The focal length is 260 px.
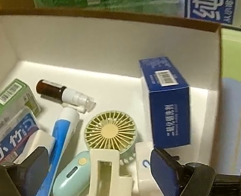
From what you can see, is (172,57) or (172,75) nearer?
(172,75)

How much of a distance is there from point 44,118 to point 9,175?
292 millimetres

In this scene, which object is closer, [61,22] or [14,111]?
[14,111]

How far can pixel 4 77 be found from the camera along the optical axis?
43.4cm

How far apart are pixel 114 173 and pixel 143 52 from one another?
17.2 cm

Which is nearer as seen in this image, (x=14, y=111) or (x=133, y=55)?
(x=14, y=111)

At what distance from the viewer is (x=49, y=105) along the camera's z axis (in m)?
0.390

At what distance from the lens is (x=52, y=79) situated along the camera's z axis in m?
0.425

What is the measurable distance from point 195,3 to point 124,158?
317 millimetres

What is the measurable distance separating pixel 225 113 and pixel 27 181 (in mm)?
312

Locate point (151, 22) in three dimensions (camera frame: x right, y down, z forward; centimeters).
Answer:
(3.9, -9.3, 31.7)

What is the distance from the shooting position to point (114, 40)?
0.356 meters

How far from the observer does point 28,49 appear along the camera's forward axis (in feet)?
1.414

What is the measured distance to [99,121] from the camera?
12.61 inches

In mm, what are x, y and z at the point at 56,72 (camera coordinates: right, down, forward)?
(-109, -44, 435)

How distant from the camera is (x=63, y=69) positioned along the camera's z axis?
438 mm

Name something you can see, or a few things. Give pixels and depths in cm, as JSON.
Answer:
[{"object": "cream hair clip", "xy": [103, 184], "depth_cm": 26.5}]

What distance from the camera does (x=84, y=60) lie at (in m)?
0.408
